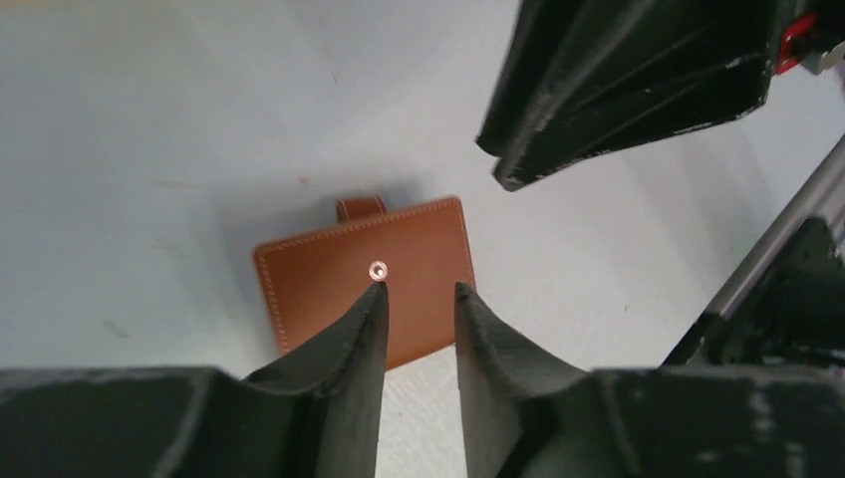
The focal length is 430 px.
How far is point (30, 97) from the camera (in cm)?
17.4
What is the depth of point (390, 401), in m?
0.23
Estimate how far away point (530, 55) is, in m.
0.14
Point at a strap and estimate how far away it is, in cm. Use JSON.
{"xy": [356, 208], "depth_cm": 21.4}
